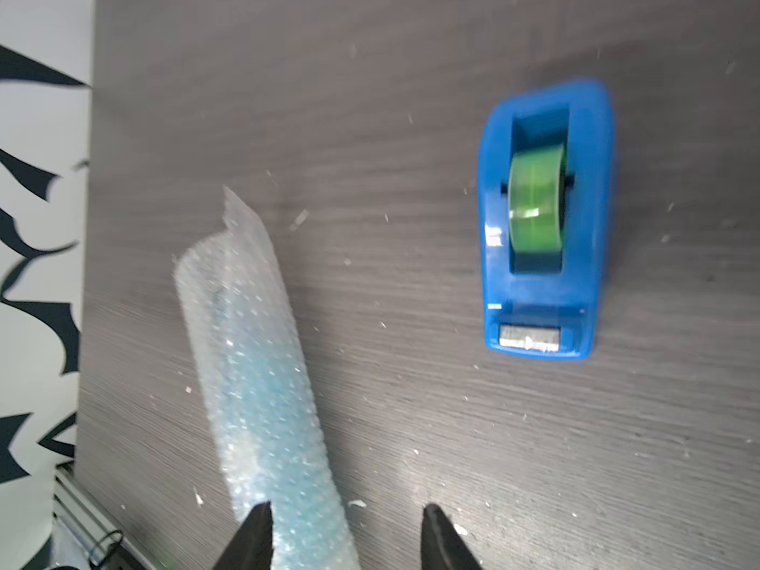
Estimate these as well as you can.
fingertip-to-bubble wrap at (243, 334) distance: 17.5 cm
